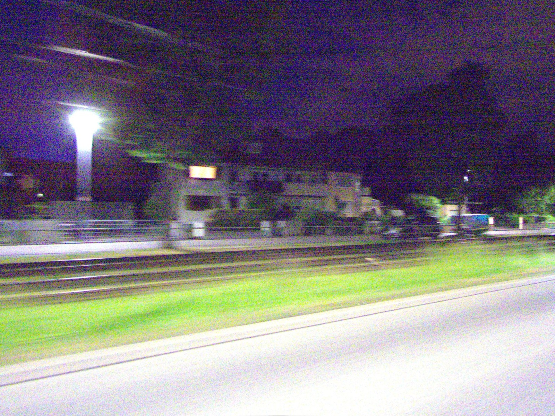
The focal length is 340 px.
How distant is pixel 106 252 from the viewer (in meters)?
12.3

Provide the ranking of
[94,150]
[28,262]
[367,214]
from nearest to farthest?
1. [28,262]
2. [367,214]
3. [94,150]

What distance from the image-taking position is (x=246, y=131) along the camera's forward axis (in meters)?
15.6

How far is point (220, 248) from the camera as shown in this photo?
12.8 m

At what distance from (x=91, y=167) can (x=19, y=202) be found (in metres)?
41.2

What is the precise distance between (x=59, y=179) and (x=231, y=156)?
4711 centimetres

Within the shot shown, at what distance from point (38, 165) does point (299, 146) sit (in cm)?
4913

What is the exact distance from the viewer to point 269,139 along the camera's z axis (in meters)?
36.9

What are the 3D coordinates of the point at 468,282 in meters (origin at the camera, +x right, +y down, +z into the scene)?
(3.62, 1.36, 6.44)

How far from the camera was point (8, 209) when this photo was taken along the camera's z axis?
88.1 feet

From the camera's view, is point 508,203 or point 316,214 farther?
point 508,203

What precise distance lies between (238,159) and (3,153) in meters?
19.6

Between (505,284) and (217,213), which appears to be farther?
(217,213)

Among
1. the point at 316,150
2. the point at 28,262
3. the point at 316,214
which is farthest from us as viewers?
the point at 316,150

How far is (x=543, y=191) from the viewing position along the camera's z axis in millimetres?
50597

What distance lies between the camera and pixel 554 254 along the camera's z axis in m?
9.57

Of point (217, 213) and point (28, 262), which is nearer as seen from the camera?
point (28, 262)

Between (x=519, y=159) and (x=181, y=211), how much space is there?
55.7 m

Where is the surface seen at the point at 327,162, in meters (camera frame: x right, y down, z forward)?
(5.20, -4.57, 35.68)

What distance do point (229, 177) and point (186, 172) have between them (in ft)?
12.6

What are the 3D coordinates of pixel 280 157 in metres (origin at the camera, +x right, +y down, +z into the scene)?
(0.24, -4.81, 33.59)

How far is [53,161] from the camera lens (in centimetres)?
6139

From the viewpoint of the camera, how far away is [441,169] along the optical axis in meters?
23.0
